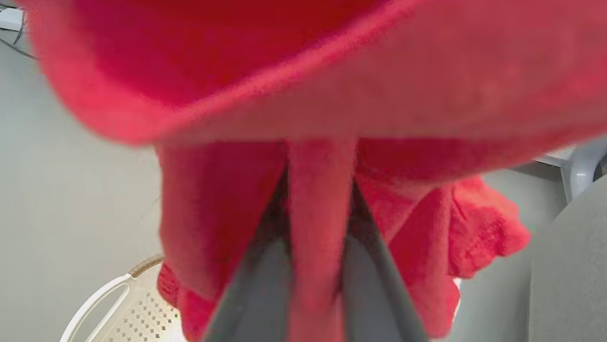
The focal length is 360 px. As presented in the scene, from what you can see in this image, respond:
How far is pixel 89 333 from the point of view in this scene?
16.29 inches

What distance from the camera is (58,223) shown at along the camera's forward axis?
2.229ft

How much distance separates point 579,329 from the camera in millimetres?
313

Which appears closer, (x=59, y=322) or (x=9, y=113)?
(x=59, y=322)

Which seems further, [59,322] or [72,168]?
[72,168]

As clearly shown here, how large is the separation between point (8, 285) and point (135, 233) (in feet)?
0.68

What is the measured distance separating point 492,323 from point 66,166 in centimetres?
87.2

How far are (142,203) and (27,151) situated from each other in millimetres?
347

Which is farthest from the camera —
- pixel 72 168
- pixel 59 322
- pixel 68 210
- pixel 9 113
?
pixel 9 113

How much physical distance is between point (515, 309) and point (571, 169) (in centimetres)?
29.7

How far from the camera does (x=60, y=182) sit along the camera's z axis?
74.4cm

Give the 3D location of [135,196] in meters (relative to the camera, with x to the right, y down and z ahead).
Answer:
(-0.335, 0.050, 0.720)

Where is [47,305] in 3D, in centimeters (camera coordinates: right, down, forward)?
(-40.6, 21.3, 57.6)

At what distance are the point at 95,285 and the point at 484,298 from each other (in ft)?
2.08

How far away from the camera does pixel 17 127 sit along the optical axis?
86.3 cm

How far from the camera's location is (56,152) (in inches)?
31.69

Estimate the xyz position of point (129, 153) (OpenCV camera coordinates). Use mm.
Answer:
(-376, -38, 776)

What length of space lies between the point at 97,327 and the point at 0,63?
3.510 feet

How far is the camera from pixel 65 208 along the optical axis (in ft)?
2.30

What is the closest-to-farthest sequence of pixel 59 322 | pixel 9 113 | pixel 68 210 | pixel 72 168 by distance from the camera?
pixel 59 322, pixel 68 210, pixel 72 168, pixel 9 113

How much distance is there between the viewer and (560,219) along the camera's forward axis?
1.439 feet

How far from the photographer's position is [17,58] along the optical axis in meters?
1.08
